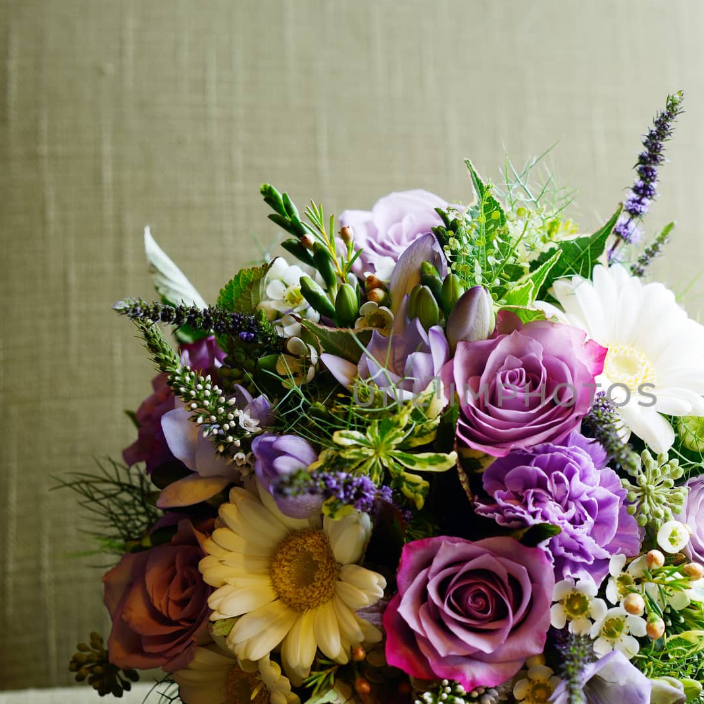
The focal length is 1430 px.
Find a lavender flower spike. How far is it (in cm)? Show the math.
Location: (645, 175)
Edge pixels: (611, 259), (679, 91)
Apparent span = √((679 - 611)² + (259 - 91)²) = 181 px
Real span ≈ 6.9 cm
Distance from the camera = focal length · real span / apparent span = 1430 · 6.9 / 181 = 54.5 cm
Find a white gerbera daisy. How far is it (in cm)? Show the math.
Location: (290, 582)
Edge pixels: (214, 529), (374, 641)
Apparent span = √((374 - 214)² + (641 - 529)²) = 195 px
Real span ≈ 6.8 cm
Distance from the camera = focal length · real span / apparent span = 1430 · 6.8 / 195 = 49.9 cm
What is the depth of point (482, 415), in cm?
48.6
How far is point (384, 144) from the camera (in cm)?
76.6
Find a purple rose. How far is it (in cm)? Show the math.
Location: (469, 608)
Edge pixels: (387, 640), (553, 577)
Apparent span = √((553 - 387)² + (640 - 577)²) = 178 px
Real span ≈ 6.0 cm
Distance from the camera = focal length · real span / apparent span = 1430 · 6.0 / 178 = 48.2 cm
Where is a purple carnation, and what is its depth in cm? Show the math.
Location: (565, 504)
Edge pixels: (500, 458), (637, 554)
Apparent span = √((637 - 500)² + (554 - 458)²) = 167 px
Real span ≈ 5.7 cm
Distance from the camera = focal length · real span / apparent span = 1430 · 5.7 / 167 = 48.8 cm
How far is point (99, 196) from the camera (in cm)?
73.6
